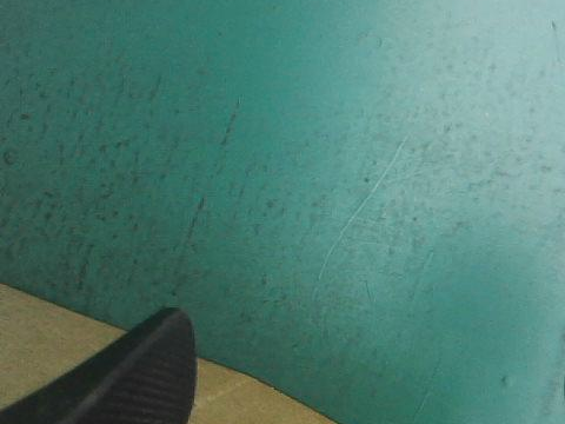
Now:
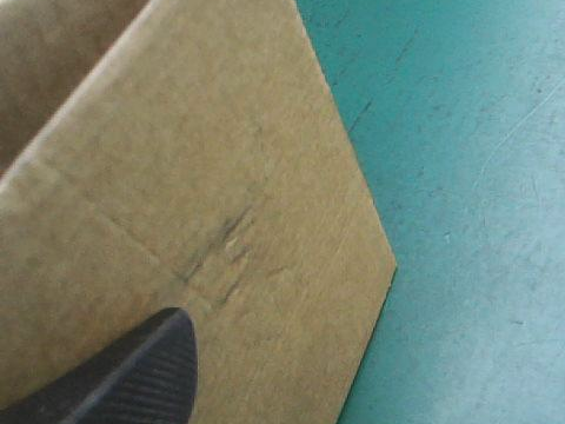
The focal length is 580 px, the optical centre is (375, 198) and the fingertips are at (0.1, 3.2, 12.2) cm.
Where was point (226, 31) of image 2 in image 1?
out of view
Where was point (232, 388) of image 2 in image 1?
out of view
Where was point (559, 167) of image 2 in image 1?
[389, 269]
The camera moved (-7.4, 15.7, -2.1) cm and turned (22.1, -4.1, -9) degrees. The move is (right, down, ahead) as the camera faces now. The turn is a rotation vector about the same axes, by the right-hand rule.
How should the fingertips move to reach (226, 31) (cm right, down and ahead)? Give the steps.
In image 1: out of view, so can't triangulate
Estimated depth ~ 11.6 cm
Right of the camera = (x - centre x) * depth / focal length = (226 - 375) * 11.6 / 580 = -3.0 cm
Down from the camera = (y - centre y) * depth / focal length = (31 - 198) * 11.6 / 580 = -3.3 cm
From the fingertips = (right, down, depth) - fingertips = (-3.0, -3.3, 11.6) - (0.1, 3.2, 12.2) = (-3.1, -6.5, -0.6) cm
Between the fingers? no
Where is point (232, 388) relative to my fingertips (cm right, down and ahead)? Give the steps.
In image 1: out of view, so can't triangulate
Estimated depth ~ 15.2 cm
Right of the camera = (x - centre x) * depth / focal length = (232 - 375) * 15.2 / 580 = -3.7 cm
Down from the camera = (y - centre y) * depth / focal length = (388 - 198) * 15.2 / 580 = 5.0 cm
From the fingertips = (right, down, depth) - fingertips = (-3.7, 5.0, 15.2) - (0.1, 3.2, 12.2) = (-3.8, 1.8, 3.0) cm
Between the fingers? no
